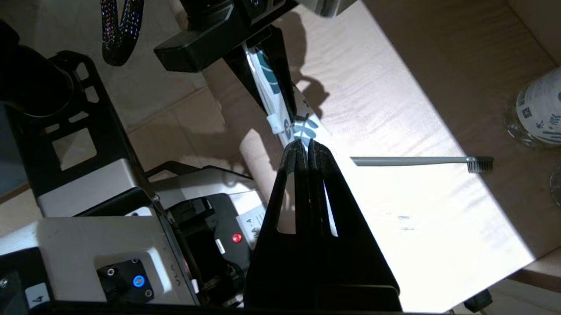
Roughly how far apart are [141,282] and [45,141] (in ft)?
0.94

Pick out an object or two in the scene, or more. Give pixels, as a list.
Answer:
- bag [303, 127]

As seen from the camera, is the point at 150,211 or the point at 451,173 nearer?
the point at 451,173

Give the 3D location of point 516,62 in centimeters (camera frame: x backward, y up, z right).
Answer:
(-32.2, 10.8, 26.9)

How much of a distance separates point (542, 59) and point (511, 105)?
82 mm

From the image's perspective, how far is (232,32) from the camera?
156mm

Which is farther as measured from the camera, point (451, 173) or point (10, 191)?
point (10, 191)

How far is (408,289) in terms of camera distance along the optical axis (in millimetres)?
273

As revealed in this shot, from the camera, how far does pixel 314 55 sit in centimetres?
33.4

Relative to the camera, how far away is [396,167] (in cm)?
30.1

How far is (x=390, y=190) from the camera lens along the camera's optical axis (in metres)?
0.30

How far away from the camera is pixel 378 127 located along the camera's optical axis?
310mm

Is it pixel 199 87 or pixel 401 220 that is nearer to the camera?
pixel 401 220

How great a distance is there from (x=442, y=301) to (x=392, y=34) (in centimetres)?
29.6

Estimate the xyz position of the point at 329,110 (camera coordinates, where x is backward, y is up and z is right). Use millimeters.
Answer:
(-312, 50, 53)

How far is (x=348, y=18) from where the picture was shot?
0.34m

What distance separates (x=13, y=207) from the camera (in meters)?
1.19

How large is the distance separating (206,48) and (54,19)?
172.5cm
